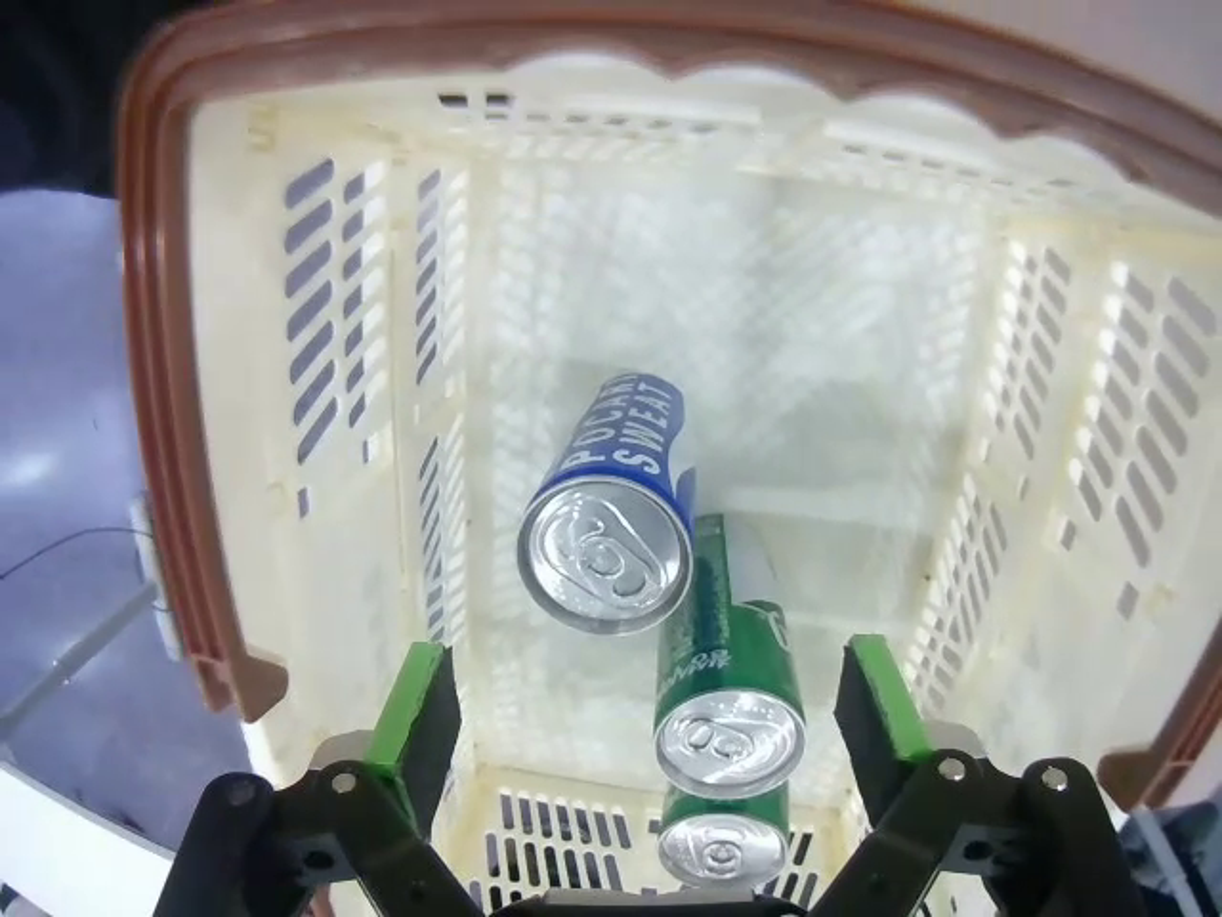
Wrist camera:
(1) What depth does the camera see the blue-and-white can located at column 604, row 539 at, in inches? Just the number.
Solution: 7.6
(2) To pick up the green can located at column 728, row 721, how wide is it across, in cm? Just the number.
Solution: 4.8
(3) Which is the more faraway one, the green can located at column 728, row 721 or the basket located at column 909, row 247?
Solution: basket
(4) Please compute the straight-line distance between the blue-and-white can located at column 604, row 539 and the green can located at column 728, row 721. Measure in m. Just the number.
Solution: 0.077
